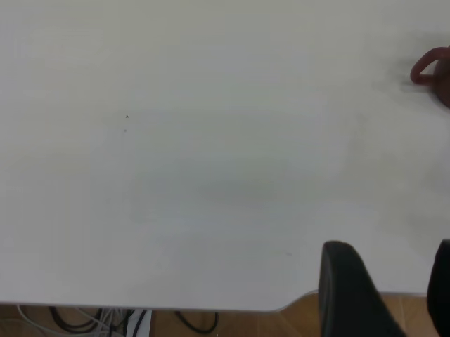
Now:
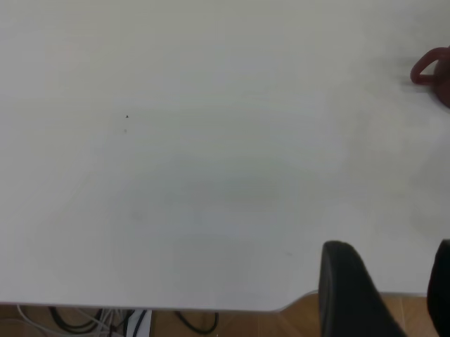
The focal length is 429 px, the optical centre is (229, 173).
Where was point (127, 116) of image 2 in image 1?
[127, 116]
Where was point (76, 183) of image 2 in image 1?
[75, 183]
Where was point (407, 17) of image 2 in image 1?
[407, 17]
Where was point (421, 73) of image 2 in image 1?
[421, 73]
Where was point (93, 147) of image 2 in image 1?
[93, 147]
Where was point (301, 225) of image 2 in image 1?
[301, 224]
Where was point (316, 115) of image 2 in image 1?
[315, 115]
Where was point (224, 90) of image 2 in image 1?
[224, 90]
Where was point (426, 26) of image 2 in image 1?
[426, 26]
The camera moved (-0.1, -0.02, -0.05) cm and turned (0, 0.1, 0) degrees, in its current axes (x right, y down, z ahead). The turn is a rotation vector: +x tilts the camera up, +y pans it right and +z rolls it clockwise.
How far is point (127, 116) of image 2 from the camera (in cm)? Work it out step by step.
Same point in image 1: (127, 116)
Lens distortion: small
Without the rotation = (127, 116) rotated by (0, -0.1, 0) degrees = (126, 116)
Parallax in x = 126 - 127 = -1 px, too small to triangulate
Estimated depth ~ 53.4 cm
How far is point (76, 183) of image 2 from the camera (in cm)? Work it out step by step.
Same point in image 1: (75, 183)
Lens distortion: small
Without the rotation = (75, 183) rotated by (0, -0.1, 0) degrees = (74, 183)
Parallax in x = 74 - 76 = -2 px, too small to triangulate
Estimated depth ~ 49.2 cm
